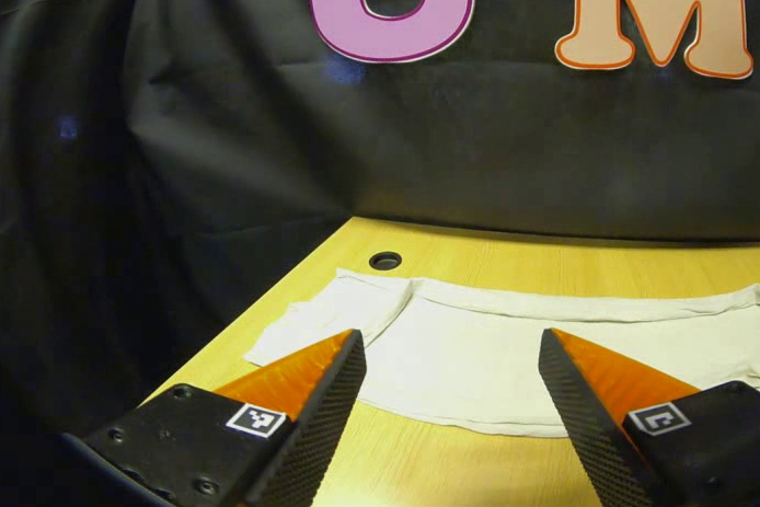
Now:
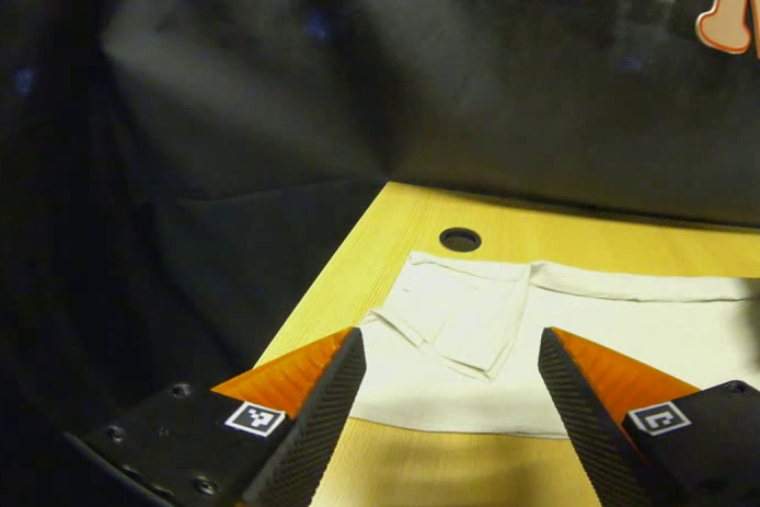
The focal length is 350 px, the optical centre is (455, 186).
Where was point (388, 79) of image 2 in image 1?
[325, 140]
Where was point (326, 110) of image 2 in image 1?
[289, 166]
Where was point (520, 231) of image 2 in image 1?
[439, 254]
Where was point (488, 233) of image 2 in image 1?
[411, 256]
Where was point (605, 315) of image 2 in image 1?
[468, 326]
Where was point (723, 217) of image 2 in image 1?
[661, 233]
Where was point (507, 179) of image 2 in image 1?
[431, 210]
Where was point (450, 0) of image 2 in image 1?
[352, 75]
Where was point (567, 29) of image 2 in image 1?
[440, 82]
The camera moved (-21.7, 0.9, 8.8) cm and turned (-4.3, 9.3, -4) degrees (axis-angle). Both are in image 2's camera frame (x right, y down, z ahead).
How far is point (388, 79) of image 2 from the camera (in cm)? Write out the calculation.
In image 1: (325, 140)
Lens distortion: too large to triangulate
Estimated depth ≈ 43.4 cm
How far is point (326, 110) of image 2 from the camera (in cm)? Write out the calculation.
In image 1: (289, 166)
Lens distortion: too large to triangulate
Estimated depth ≈ 44.8 cm
